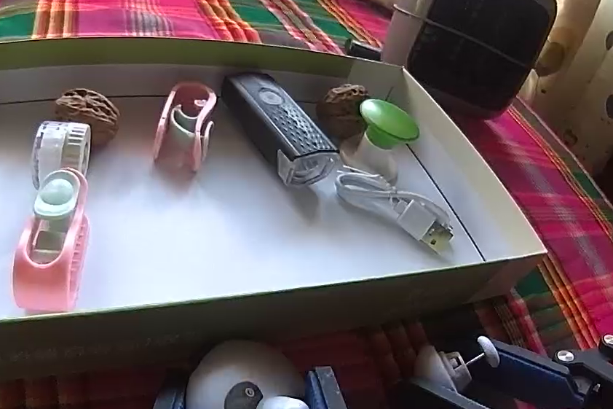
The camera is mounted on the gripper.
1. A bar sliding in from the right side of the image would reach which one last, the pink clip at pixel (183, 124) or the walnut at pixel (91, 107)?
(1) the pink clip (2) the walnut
2
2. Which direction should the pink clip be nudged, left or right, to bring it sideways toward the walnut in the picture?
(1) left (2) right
1
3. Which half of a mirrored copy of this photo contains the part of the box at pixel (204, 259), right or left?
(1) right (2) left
1
